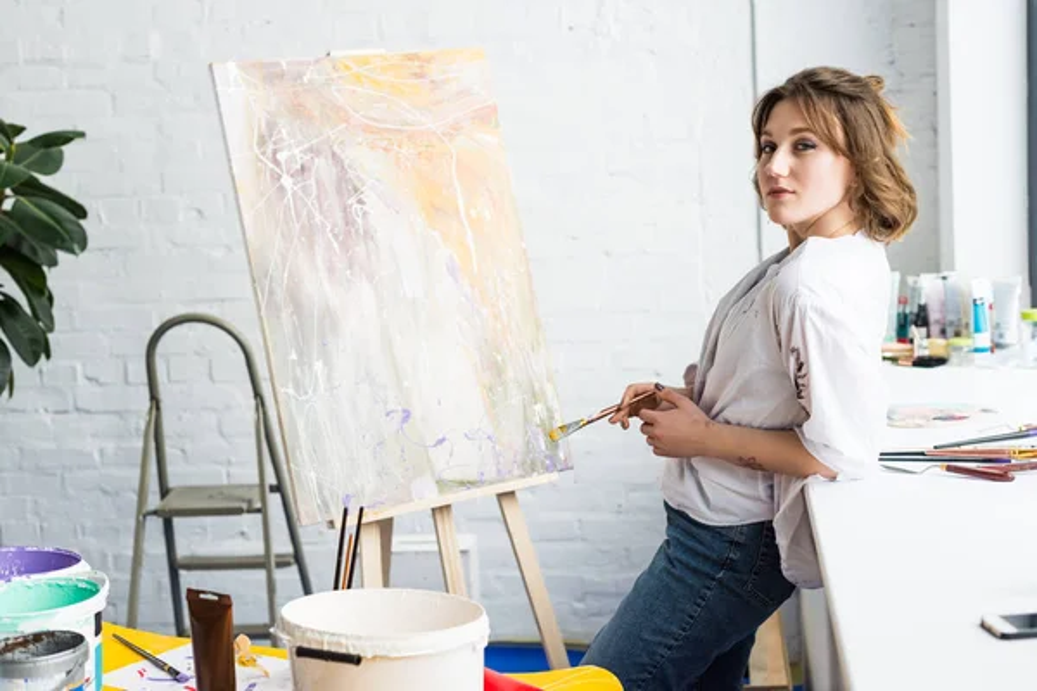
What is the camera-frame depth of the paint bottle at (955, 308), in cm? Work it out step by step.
Opposite edges: (954, 271), (958, 336)
Real span parallel to the image plane ≈ 16.3 cm
Span in pixels = √((958 − 954)² + (336 − 271)²) = 65 px
Focal length ≈ 1230 px
Distance from the camera = focal length × real span ÷ span in pixels = 1230 × 16.3 ÷ 65 = 308.4 cm
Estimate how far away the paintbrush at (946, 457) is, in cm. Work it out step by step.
Opposite edges: (879, 456), (1013, 457)
Real span parallel to the image plane ≈ 20.7 cm
Span in pixels = √((1013 − 879)² + (457 − 456)²) = 134 px
Distance from the camera = focal length × real span ÷ span in pixels = 1230 × 20.7 ÷ 134 = 190.0 cm
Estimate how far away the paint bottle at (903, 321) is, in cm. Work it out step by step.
Opposite edges: (904, 295), (902, 342)
Real span parallel to the image plane ≈ 12.3 cm
Span in pixels = √((904 − 902)² + (342 − 295)²) = 47 px
Distance from the camera = focal length × real span ÷ span in pixels = 1230 × 12.3 ÷ 47 = 321.9 cm
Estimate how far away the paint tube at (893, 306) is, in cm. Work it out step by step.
Opposite edges: (897, 270), (890, 342)
Real span parallel to the image plane ≈ 19.2 cm
Span in pixels = √((897 − 890)² + (342 − 270)²) = 72 px
Distance from the camera = focal length × real span ÷ span in pixels = 1230 × 19.2 ÷ 72 = 328.0 cm
